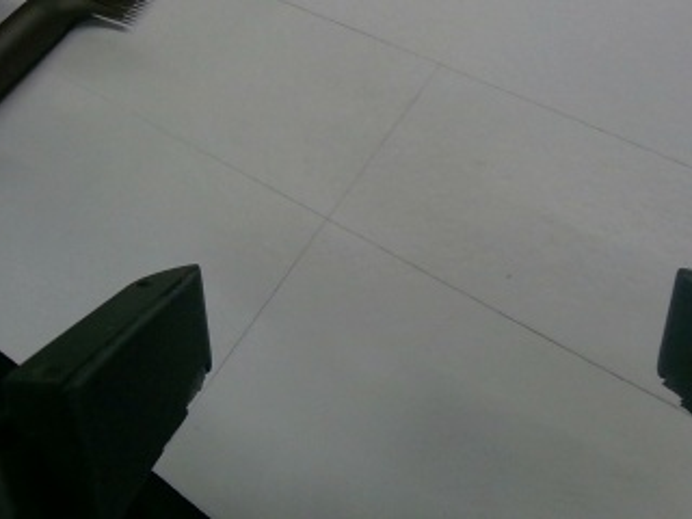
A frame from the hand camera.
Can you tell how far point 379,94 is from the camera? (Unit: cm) 21.3
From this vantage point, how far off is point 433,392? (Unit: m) 0.161
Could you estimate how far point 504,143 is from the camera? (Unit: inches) 7.6
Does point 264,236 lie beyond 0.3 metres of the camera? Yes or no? No.
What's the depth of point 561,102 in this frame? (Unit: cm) 19.8
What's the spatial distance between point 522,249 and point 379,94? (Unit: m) 0.096
